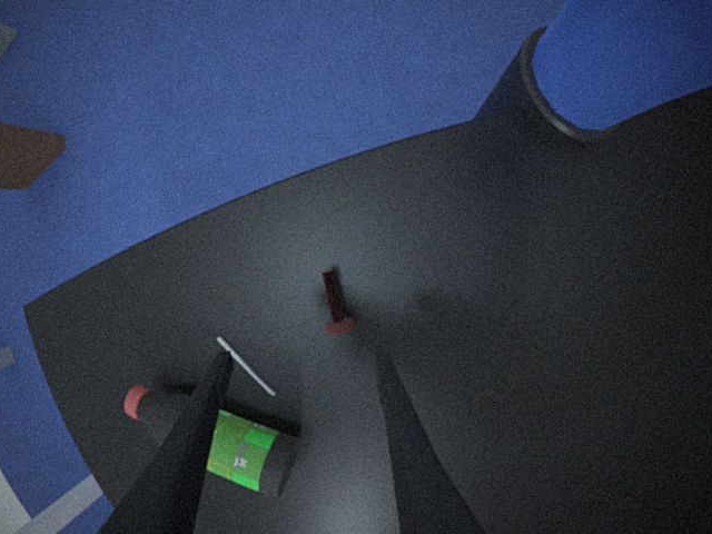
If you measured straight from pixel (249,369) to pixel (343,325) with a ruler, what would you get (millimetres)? 88
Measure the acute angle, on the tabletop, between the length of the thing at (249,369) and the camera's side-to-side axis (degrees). 44
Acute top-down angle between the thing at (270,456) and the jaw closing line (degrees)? 13
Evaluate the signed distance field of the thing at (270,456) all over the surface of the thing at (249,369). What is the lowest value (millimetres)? 26
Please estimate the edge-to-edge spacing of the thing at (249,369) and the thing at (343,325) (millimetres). 69
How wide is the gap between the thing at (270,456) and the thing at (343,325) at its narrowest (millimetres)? 87
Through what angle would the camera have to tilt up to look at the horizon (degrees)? 81
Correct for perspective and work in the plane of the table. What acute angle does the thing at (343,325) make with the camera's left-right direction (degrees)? 77
